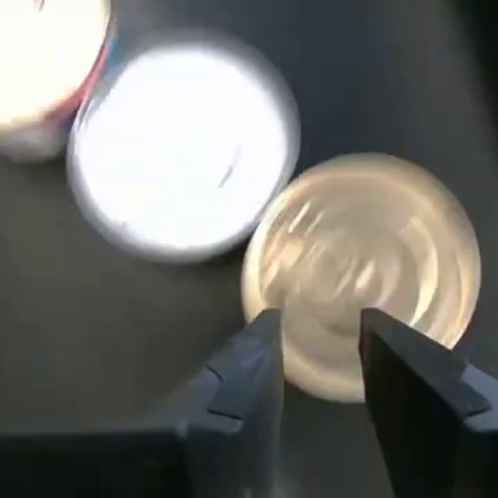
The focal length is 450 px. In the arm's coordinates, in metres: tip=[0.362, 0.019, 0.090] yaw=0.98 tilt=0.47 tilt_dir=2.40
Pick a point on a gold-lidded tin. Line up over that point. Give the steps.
Gold-lidded tin: at (367, 270)
Where the gripper would land: (308, 320)
Error right in the picture ≈ 0.019 m
Error up in the picture ≈ 0.016 m
Picture right, in the arm's axes = (cos(yaw), sin(yaw)) = (cos(0.98), sin(0.98)) = (0.557, 0.830)
Picture up, in the arm's axes = (-sin(yaw), cos(yaw)) = (-0.830, 0.557)
Move = error right * picture right + error up * picture up = 0.019 * (0.557, 0.830) + 0.016 * (-0.830, 0.557) = (-0.003, 0.025) m
Goal = tip + move = (0.362, 0.019) + (-0.003, 0.025) = (0.359, 0.044) m
Distance to move = sqrt((-0.003)^2 + 0.025^2) = 0.025 m
Lined up already (within 0.02 m)? 0.025 >= 0.02, so no
